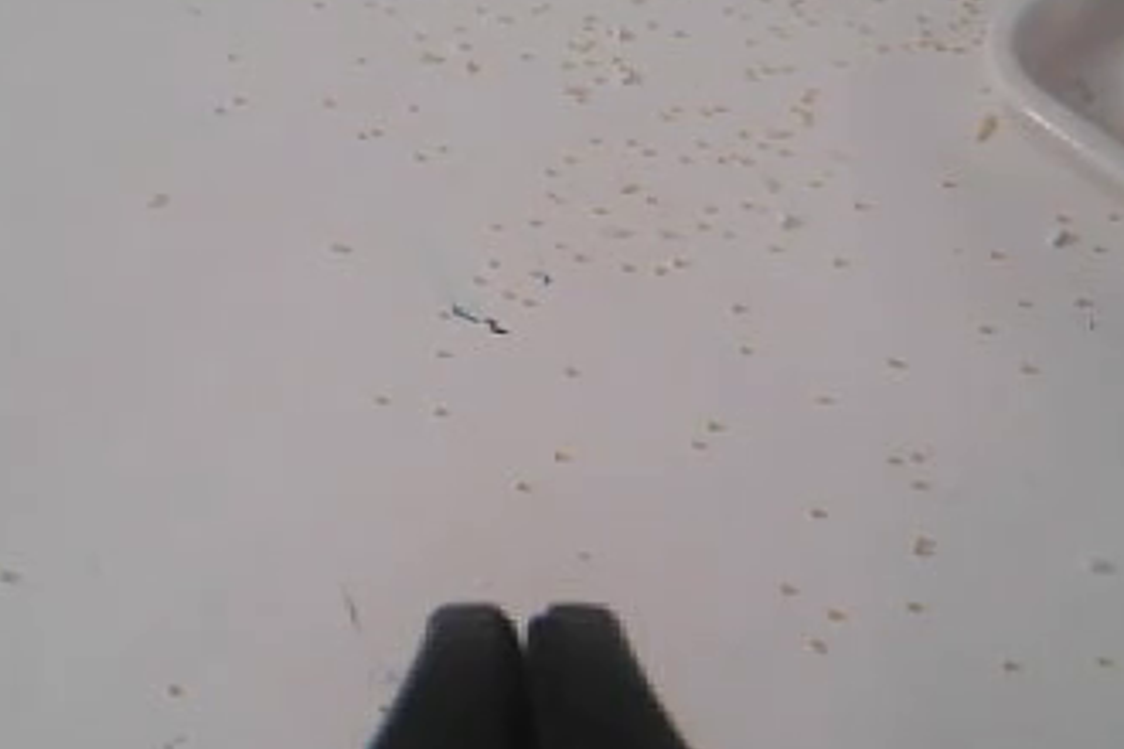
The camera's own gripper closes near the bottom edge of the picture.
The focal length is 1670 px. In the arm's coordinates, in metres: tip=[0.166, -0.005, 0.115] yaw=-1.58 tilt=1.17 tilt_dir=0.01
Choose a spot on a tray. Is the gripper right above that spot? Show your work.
Tray: at (1118, 103)
Where the gripper would land: below the picture
Gap right in the picture ≈ 0.121 m
Gap up in the picture ≈ 0.210 m
Picture right, in the arm's axes = (cos(yaw), sin(yaw)) = (cos(-1.58), sin(-1.58)) = (-0.009, -1.000)
Picture up, in the arm's axes = (-sin(yaw), cos(yaw)) = (1.000, -0.009)
Move = gap right × picture right + gap up × picture up = 0.121 × (-0.009, -1.000) + 0.210 × (1.000, -0.009) = (0.209, -0.123) m
Goal = tip + move = (0.166, -0.005) + (0.209, -0.123) = (0.375, -0.128) m
Distance to move = √(0.209² + (-0.123)²) = 0.243 m
Lined up (within 0.02 m)? 0.243 ≥ 0.02, so no
